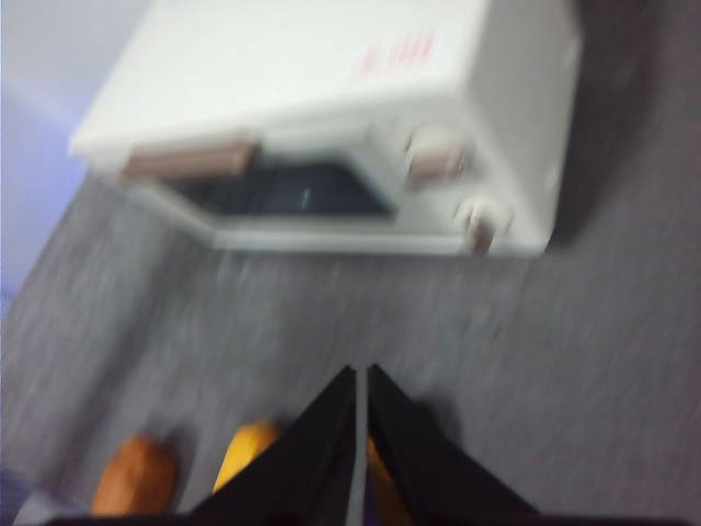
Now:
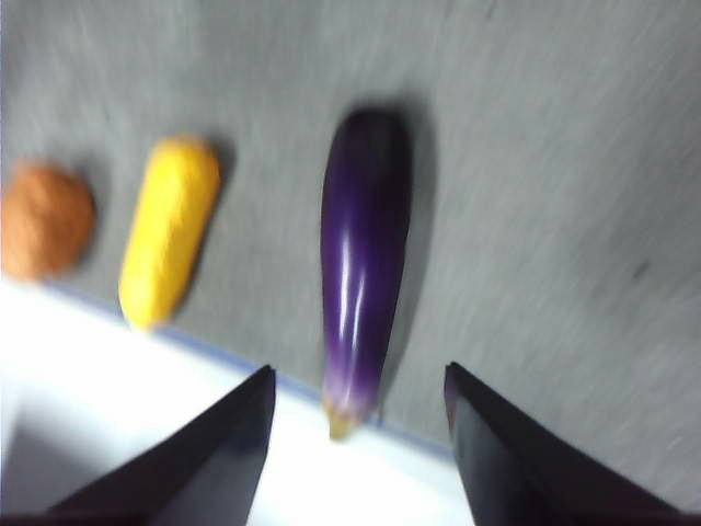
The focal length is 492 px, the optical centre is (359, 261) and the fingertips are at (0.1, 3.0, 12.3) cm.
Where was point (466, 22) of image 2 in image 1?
[478, 340]
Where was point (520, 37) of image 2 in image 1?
[521, 355]
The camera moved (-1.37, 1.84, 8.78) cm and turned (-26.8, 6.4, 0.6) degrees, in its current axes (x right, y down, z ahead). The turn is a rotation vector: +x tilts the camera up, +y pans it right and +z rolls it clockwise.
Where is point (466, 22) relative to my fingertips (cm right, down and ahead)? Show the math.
Match in image 1: (478, 340)
Lens distortion: small
Without the rotation = (478, 340) rotated by (26.8, -6.4, -0.6) degrees = (423, 104)
Disparity in y = 104 - 22 = 82 px
Pixels from centre = 104 - 261 = -157 px
Depth = (focal length * move down - pixels from centre * move ahead) / disparity = (492 * 1.84 - (-157) * 8.78) / 82 = (905.28 - (-1378.46)) / 82 = 2283.74 / 82 = 27.9 cm
Right of the camera = (x - centre x) * depth / focal length = (466 - 359) * 27.9 / 492 = 6.1 cm
Down from the camera = (y - centre y) * depth / focal length = (22 - 261) * 27.9 / 492 = -13.6 cm
Offset = (right, down, depth) - fingertips = (6.1, -13.6, 27.9) - (0.1, 3.0, 12.3) = (6.0, -16.6, 15.6) cm
If I closed now, would that point be between the fingertips? no
